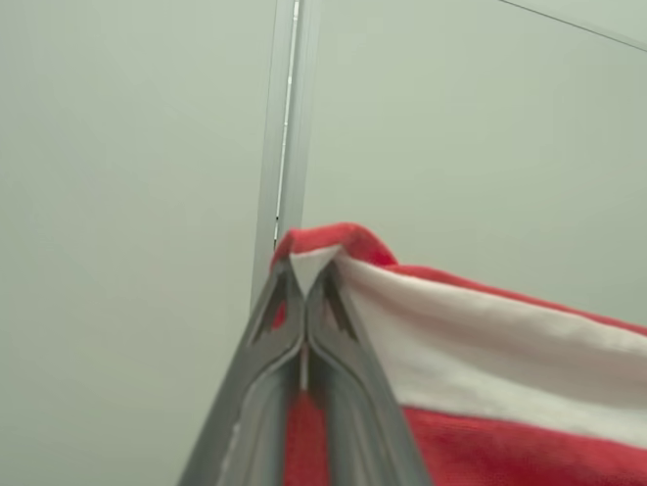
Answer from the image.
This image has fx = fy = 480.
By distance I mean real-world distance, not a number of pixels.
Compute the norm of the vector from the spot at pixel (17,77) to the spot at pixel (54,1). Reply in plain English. I get 96 millimetres.
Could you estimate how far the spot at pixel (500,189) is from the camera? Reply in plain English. Around 843 millimetres.
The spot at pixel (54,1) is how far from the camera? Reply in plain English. Roughly 509 millimetres from the viewpoint.
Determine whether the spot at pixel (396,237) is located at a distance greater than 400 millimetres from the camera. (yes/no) yes
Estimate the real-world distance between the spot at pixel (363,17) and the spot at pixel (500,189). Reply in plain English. Best guess: 367 millimetres.
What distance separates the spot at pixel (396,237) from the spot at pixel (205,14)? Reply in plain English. 415 millimetres
